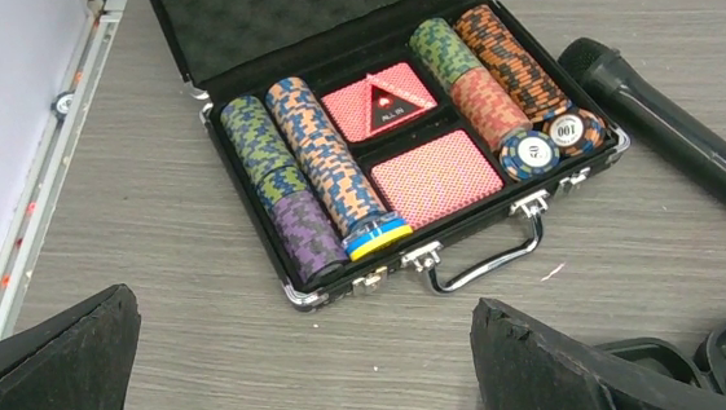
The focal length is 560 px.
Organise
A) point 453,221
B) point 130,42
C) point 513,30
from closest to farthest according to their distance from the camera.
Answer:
point 453,221
point 513,30
point 130,42

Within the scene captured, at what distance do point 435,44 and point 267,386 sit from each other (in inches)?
12.75

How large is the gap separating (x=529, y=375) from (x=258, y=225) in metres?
0.34

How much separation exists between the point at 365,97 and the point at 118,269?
0.26m

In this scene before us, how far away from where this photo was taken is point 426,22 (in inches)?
20.45

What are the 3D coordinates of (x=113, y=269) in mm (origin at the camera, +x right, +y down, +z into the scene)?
(-208, 54, 446)

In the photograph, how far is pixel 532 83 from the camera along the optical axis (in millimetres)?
490

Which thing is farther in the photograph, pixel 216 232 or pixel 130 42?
pixel 130 42

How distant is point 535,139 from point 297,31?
22.6 cm

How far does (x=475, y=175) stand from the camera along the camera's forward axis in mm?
466

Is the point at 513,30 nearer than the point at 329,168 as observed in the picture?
No

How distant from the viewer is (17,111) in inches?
20.68

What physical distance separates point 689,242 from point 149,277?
43.4 centimetres

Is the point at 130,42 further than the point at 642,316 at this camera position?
Yes

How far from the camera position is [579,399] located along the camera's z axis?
9.1cm

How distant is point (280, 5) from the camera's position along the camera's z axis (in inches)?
19.25

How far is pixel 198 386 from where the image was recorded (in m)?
0.40

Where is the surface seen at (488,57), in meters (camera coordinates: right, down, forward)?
(0.109, -0.129, 0.512)

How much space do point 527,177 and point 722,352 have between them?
18.3cm

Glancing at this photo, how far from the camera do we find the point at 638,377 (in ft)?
0.31

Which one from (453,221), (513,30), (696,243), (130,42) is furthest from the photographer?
(130,42)

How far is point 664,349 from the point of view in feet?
1.28

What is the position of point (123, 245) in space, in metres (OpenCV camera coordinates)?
(-0.203, 0.034, 0.457)
